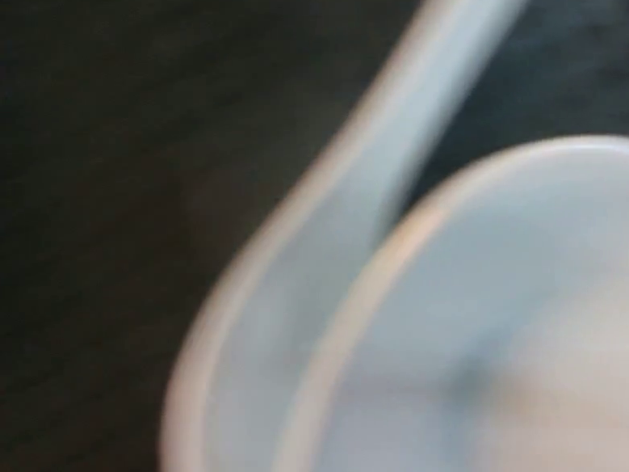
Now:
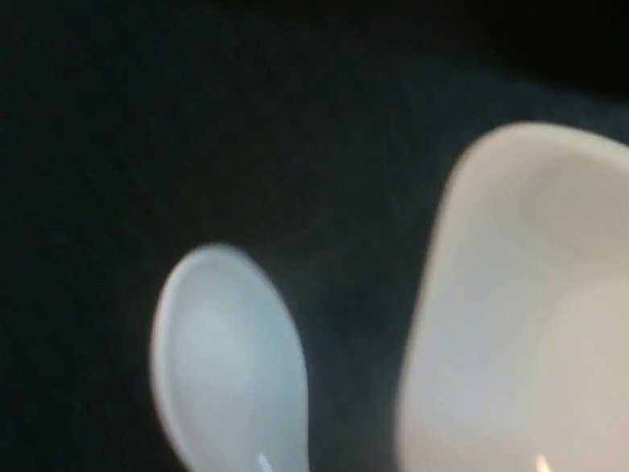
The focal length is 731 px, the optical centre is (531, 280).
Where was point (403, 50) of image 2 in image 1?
out of view
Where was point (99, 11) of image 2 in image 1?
out of view
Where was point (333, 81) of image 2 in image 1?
out of view
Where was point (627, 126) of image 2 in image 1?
out of view
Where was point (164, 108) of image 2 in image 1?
out of view
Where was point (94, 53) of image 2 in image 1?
out of view
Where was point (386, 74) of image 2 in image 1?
out of view
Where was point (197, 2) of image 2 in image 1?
out of view
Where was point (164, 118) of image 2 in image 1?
out of view
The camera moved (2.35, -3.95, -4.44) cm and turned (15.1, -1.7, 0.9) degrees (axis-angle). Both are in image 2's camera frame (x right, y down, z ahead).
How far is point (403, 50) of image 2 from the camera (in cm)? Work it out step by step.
Match in image 1: out of view, so can't triangulate
Depth by eye: about 22.4 cm
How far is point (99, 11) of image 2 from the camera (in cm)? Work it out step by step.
Match in image 1: out of view, so can't triangulate
Depth by eye: about 22.9 cm
